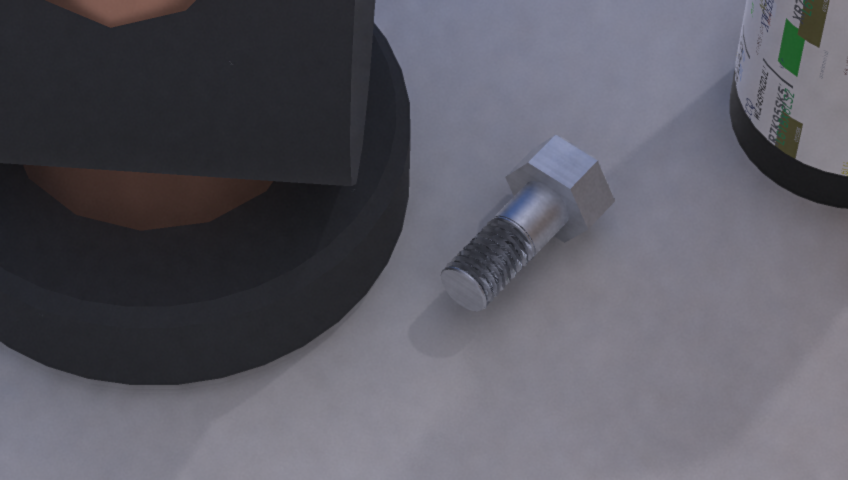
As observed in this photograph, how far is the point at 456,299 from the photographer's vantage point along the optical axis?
0.733m

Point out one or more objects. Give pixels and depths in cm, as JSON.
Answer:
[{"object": "bolt", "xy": [534, 215], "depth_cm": 73.5}]

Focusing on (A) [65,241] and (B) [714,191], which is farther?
(B) [714,191]

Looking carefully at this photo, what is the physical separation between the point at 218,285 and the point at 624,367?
4.49 inches

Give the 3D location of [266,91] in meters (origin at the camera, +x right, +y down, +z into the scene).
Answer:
(-0.038, -0.036, 0.645)

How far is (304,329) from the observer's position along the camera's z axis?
2.364 ft

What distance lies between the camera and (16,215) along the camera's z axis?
0.712 meters

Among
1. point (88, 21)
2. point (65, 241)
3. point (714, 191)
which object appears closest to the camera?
point (88, 21)

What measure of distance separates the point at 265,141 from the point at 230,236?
60 millimetres

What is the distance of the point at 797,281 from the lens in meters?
0.748

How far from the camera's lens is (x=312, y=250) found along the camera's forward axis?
707mm

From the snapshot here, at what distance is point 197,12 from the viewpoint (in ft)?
2.091

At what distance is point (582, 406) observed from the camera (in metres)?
0.722

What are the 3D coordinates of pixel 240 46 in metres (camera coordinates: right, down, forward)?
(-0.044, -0.046, 0.639)

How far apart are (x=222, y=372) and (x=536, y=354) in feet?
0.280

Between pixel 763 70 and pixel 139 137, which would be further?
pixel 763 70

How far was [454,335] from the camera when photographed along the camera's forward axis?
73.4cm

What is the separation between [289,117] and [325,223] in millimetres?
67
